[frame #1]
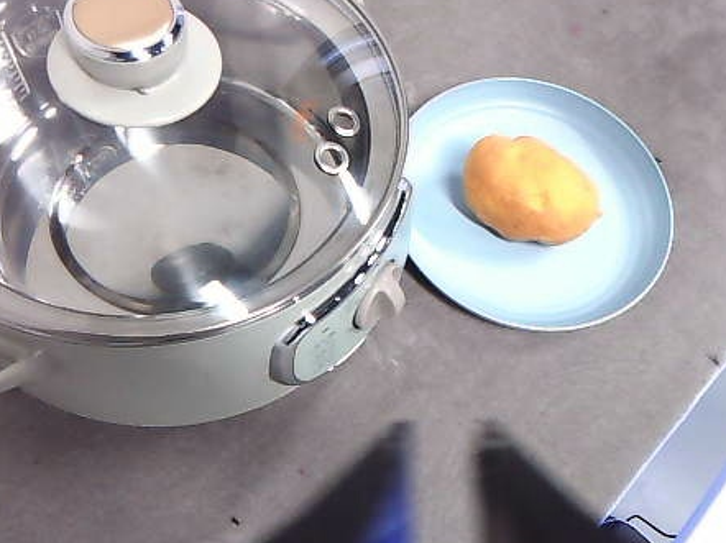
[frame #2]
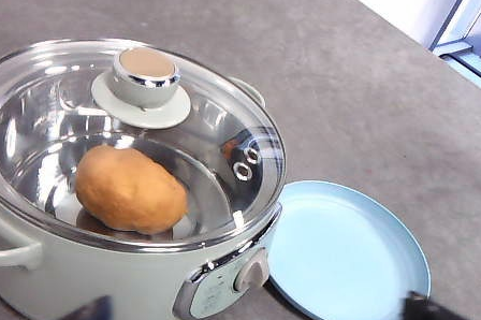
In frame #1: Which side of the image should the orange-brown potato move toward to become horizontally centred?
left

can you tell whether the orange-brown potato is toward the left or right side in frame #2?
left

